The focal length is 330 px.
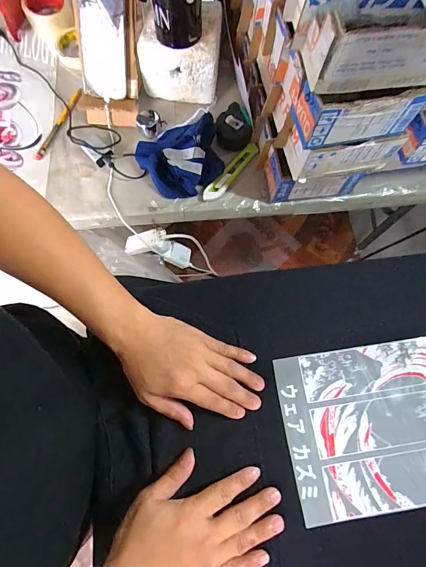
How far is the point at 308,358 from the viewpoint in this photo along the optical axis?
1.308 ft

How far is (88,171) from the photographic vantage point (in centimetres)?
63.5

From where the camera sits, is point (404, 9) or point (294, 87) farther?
point (294, 87)

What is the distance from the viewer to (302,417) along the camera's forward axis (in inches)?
14.89

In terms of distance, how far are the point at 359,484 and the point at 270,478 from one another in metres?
0.099

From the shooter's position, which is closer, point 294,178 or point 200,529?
point 200,529

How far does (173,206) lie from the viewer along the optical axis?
24.01 inches

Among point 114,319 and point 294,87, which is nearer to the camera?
point 114,319

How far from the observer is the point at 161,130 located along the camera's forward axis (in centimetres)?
66.3

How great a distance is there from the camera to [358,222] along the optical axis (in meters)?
1.482

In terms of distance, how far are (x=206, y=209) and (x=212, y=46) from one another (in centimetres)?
29.6

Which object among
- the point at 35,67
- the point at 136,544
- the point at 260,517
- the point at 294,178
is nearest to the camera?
the point at 136,544

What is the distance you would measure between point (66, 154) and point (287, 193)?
0.435 metres

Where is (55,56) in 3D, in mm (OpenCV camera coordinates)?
(-345, -499, 720)

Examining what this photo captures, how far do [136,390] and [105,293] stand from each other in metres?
0.110

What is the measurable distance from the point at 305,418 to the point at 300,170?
35.6cm

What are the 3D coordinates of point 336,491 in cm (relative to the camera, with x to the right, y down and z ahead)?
(13.5, 22.7, 35.8)

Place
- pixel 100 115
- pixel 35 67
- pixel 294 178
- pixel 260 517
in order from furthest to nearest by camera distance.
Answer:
pixel 35 67 > pixel 100 115 > pixel 294 178 > pixel 260 517

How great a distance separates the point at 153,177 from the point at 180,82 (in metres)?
0.203

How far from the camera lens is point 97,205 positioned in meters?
0.608

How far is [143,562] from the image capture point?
0.289m

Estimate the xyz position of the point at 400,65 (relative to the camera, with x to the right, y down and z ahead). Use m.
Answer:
(0.207, -0.241, 0.363)

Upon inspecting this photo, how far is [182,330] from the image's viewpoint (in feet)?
1.224
